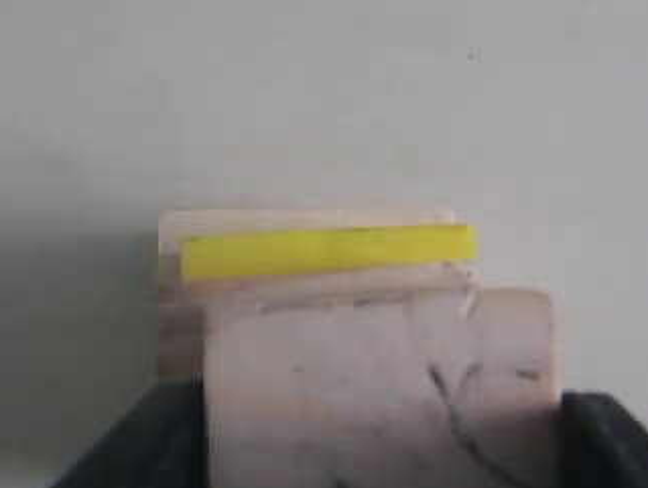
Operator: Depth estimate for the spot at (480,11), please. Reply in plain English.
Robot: Measured from the camera, the spot at (480,11) is 349 mm away.
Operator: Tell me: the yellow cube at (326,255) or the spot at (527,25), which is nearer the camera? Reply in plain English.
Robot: Of the yellow cube at (326,255) and the spot at (527,25), nearest the camera position is the yellow cube at (326,255).
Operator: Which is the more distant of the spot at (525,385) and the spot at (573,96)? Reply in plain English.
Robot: Out of the spot at (525,385) and the spot at (573,96), the one further from the camera is the spot at (573,96).
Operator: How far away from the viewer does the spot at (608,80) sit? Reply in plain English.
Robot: The distance between the camera and the spot at (608,80) comes out to 354 mm.
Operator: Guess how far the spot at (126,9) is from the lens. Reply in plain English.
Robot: The spot at (126,9) appears at a camera distance of 334 mm.
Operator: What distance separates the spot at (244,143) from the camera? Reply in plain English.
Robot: As far as I can tell, the spot at (244,143) is 337 mm from the camera.
